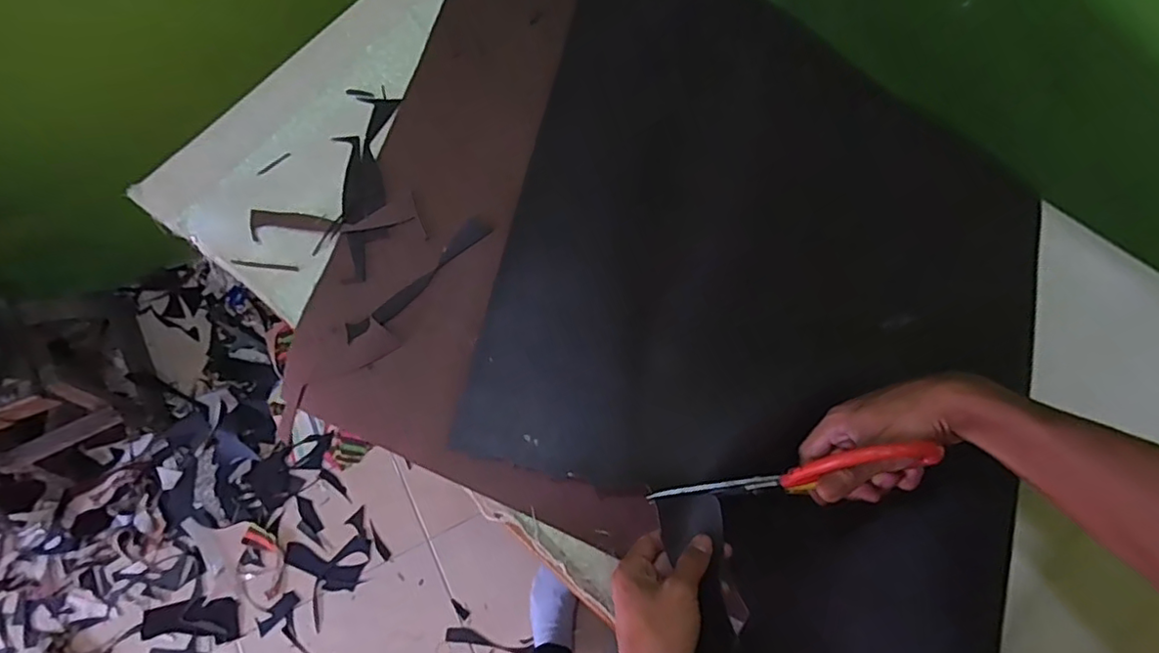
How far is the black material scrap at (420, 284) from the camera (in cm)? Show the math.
Endpoints: (346, 341), (486, 223)
Real size ≈ 17.5 cm
Size in pixels = √((486 − 346)² + (341 − 223)²) = 183 px
Focal length ≈ 590 px
Depth = focal length × real size ÷ size in pixels = 590 × 17.5 ÷ 183 = 56.4 cm
